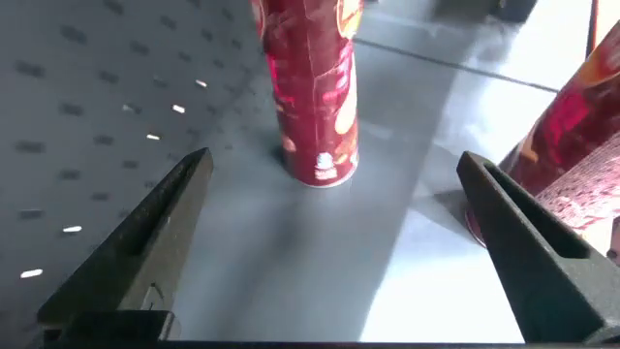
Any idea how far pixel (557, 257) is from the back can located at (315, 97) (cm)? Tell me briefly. Just about 14.9 cm.
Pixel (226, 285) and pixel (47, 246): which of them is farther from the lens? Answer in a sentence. I'd go with pixel (226, 285).
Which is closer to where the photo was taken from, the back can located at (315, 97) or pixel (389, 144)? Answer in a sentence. It's the back can located at (315, 97).
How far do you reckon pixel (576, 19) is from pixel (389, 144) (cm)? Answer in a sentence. They're about 31.8 cm apart.
